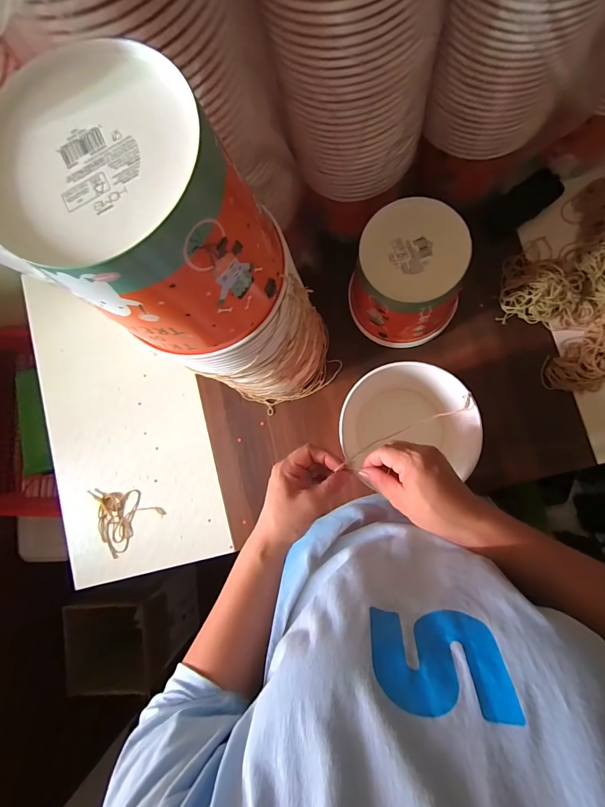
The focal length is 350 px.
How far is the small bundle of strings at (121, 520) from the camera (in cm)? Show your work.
Opposite edges: (111, 556), (164, 509)
Actual size ≈ 11.6 cm
Apparent size = √((164 - 111)² + (556 - 509)²) = 71 px
Distance = focal length · actual size / apparent size = 350 · 11.6 / 71 = 57.2 cm
